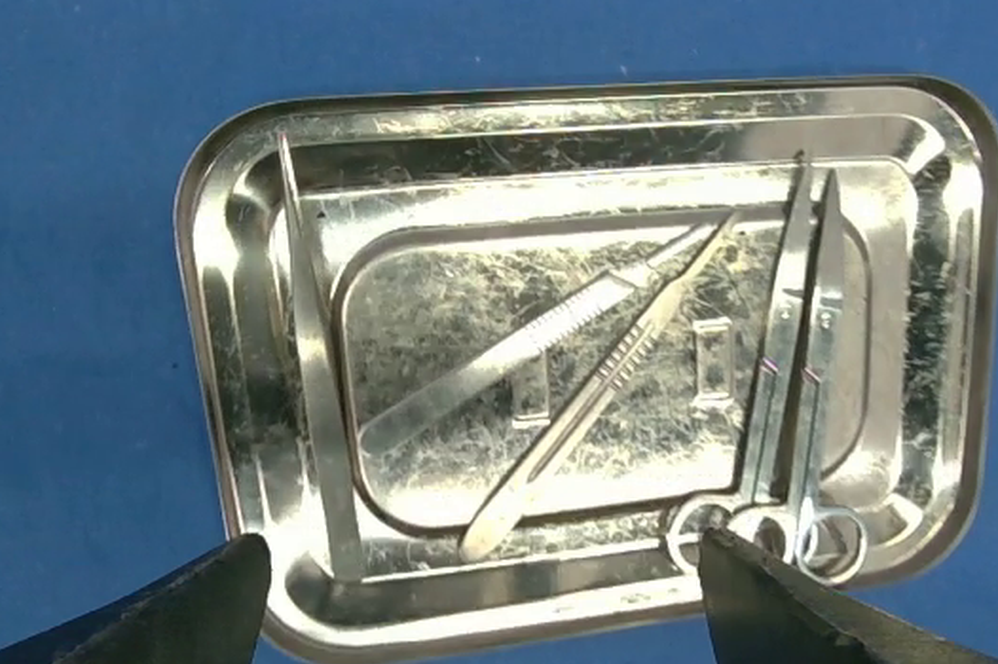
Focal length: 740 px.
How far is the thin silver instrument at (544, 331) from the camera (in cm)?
22.3
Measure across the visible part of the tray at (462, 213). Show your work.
True size ≈ 25.1 cm
Opposite edges: (205, 387), (989, 354)
Size in the image = √((989 − 205)² + (387 − 354)²) = 785 px
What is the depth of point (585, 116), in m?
0.211
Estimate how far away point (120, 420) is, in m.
0.208
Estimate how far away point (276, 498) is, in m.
0.218
